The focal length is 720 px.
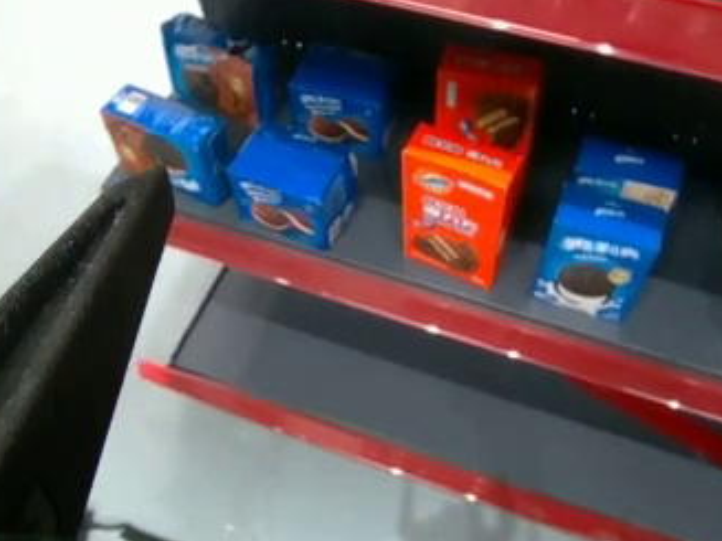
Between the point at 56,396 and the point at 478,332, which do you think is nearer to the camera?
the point at 56,396

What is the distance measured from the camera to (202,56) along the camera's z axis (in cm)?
88.4

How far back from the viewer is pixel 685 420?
1.11m

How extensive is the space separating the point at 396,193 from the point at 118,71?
1148mm

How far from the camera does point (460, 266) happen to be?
2.543 feet

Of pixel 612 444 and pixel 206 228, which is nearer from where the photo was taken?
pixel 206 228

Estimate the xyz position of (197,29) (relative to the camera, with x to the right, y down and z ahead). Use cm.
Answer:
(-19.7, -28.9, 89.0)

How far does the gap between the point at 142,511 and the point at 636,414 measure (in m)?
0.76

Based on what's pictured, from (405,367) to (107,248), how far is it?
1.09 meters

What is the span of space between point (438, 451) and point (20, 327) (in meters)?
1.06

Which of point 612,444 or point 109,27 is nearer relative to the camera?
point 612,444

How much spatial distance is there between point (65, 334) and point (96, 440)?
18 millimetres

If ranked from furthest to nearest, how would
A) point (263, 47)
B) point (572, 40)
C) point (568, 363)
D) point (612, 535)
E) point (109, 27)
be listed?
point (109, 27) > point (612, 535) > point (263, 47) > point (568, 363) > point (572, 40)

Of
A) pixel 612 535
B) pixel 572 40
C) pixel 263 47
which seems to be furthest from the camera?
pixel 612 535

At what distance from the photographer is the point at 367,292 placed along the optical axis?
82.0 centimetres

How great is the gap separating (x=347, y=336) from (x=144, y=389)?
347 millimetres

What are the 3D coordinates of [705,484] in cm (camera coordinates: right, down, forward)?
(49.8, 31.0, 107.1)

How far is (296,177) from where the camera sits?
0.77 metres

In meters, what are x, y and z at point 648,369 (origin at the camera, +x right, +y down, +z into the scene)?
(0.289, 0.101, 0.746)

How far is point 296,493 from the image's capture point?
114.3 centimetres

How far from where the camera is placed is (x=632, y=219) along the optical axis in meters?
0.67

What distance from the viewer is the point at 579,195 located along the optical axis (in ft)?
2.23

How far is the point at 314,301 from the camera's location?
125.8cm
